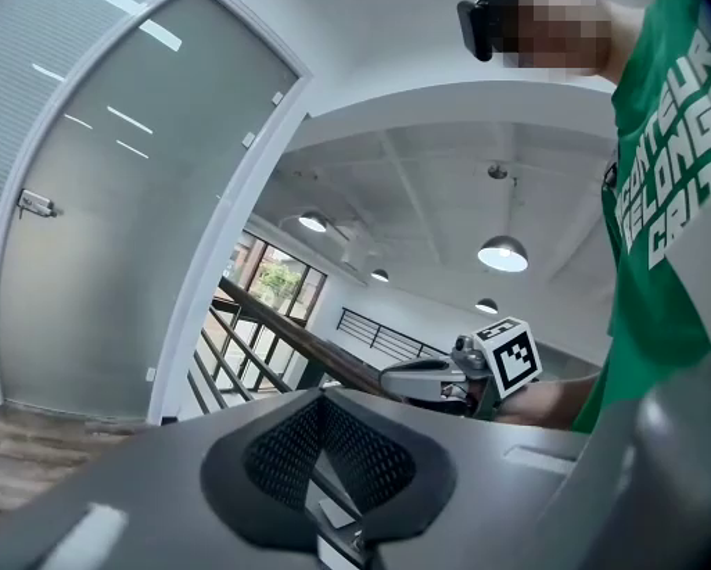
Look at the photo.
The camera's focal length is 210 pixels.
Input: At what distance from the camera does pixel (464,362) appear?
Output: About 25.4 centimetres.
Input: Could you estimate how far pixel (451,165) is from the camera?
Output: About 272.4 centimetres.
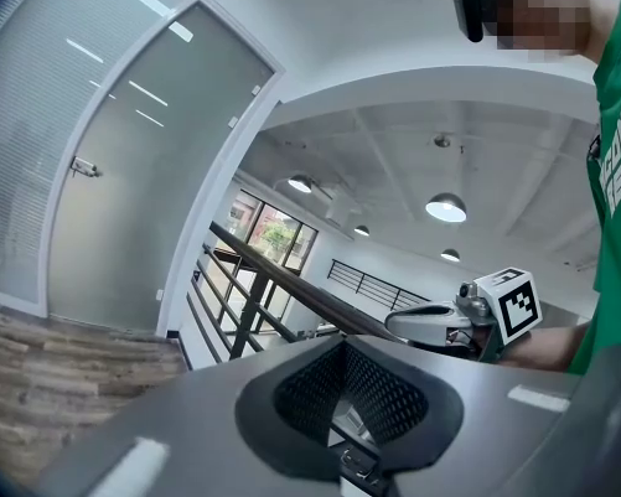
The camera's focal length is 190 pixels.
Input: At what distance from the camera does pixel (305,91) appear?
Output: About 121.0 centimetres.
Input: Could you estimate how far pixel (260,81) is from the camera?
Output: About 119.9 centimetres.
